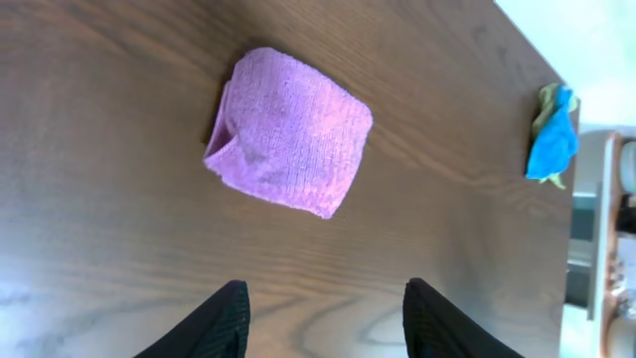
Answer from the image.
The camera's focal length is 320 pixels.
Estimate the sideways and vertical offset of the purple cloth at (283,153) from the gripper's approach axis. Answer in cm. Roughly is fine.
Left by 3 cm, down by 3 cm.
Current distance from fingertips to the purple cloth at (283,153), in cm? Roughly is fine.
20 cm.
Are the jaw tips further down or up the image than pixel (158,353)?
Up.
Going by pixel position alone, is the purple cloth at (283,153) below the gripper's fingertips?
No.
